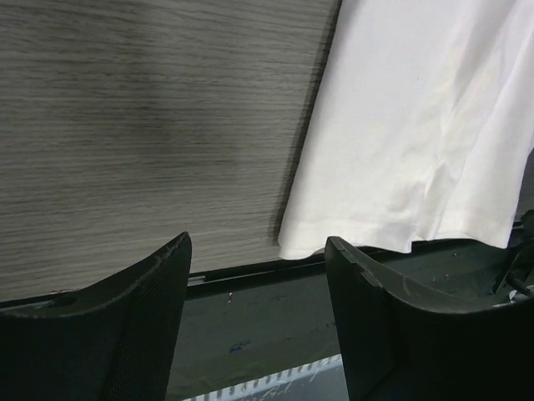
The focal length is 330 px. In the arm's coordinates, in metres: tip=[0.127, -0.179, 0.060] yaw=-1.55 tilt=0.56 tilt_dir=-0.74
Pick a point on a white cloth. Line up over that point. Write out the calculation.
White cloth: at (418, 146)
Going straight down, the gripper lands at: (227, 197)
Error right in the image ~ 0.133 m
Error up in the image ~ 0.016 m
Image right, in the arm's axes = (cos(yaw), sin(yaw)) = (cos(-1.55), sin(-1.55)) = (0.021, -1.000)
Image up, in the arm's axes = (-sin(yaw), cos(yaw)) = (1.000, 0.021)
Move = error right * image right + error up * image up = 0.133 * (0.021, -1.000) + 0.016 * (1.000, 0.021) = (0.019, -0.133) m
Goal = tip + move = (0.127, -0.179) + (0.019, -0.133) = (0.146, -0.312) m
Length of the move = sqrt(0.019**2 + (-0.133)**2) = 0.134 m
Lined up already (within 0.02 m)? 0.134 >= 0.02, so no
